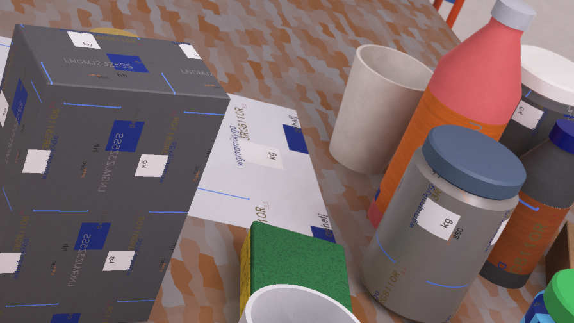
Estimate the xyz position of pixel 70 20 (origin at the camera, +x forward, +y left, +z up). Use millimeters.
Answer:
(952, 200, 129)

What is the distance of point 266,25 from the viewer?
111.2 centimetres

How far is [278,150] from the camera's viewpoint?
2.893 ft

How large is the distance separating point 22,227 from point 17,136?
5.0 centimetres

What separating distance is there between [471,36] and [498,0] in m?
0.034

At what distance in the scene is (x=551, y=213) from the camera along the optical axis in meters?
0.789

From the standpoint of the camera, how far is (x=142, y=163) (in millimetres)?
559

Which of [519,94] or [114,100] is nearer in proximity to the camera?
[114,100]

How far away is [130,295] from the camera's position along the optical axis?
0.616 meters

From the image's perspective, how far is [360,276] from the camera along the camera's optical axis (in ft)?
2.465

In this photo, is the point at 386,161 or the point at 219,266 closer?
the point at 219,266

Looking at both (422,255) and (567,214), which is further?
(567,214)

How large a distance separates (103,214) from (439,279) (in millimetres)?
255

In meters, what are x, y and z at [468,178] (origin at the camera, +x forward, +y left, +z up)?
(0.677, -0.119, -0.011)

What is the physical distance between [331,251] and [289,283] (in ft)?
0.200

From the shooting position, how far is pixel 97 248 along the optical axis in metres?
0.582

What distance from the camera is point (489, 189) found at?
2.230ft

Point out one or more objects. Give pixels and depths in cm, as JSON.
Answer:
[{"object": "box", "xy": [97, 170], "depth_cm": 54.9}, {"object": "bottle", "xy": [535, 209], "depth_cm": 78.8}, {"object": "jar", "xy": [441, 223], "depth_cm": 69.2}, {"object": "cup", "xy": [377, 107], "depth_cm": 86.3}]
